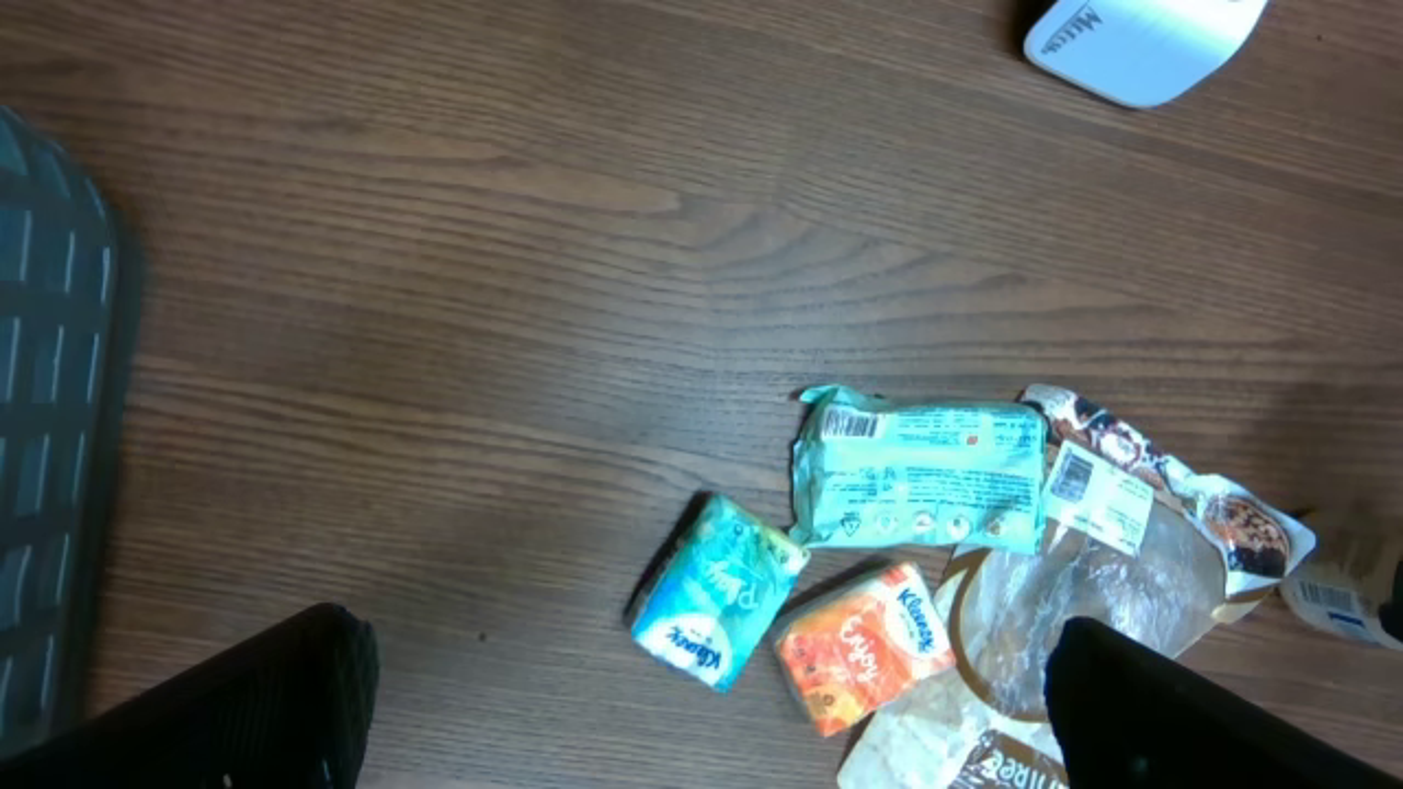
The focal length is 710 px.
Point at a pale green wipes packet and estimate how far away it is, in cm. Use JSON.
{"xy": [917, 474], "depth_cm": 33.1}
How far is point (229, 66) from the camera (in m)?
0.31
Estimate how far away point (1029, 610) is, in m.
0.34
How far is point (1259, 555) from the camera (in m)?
0.34
